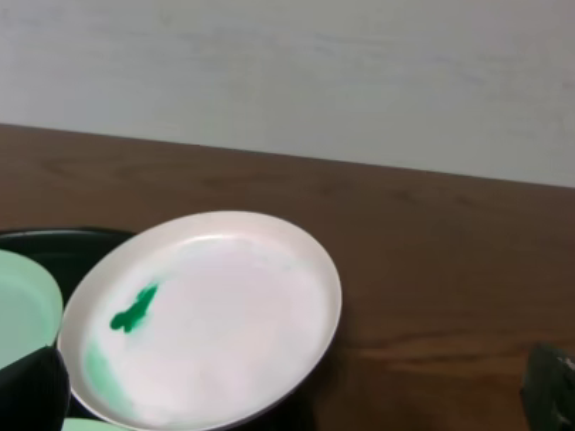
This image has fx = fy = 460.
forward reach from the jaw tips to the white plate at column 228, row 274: 9 in
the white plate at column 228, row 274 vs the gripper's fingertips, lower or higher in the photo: Higher
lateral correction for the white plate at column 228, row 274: Left
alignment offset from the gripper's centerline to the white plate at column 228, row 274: 2 in left, 4 in down
